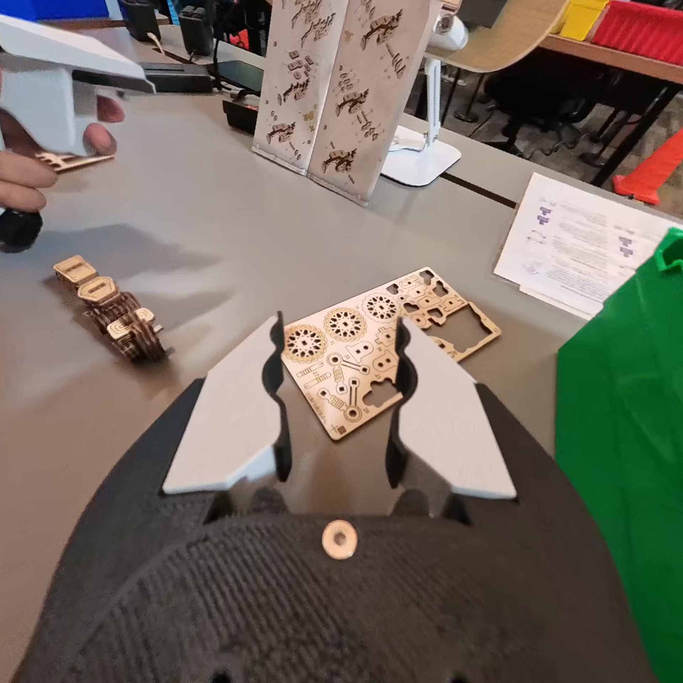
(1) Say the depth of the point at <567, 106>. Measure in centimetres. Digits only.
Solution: 158.0
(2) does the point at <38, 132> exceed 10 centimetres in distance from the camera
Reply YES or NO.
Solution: YES
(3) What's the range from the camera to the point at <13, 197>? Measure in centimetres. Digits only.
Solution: 19.7
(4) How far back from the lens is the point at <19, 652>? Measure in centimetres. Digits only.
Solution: 11.2
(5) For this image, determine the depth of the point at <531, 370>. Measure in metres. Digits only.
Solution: 0.220
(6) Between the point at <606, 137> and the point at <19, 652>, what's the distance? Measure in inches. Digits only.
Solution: 167.8
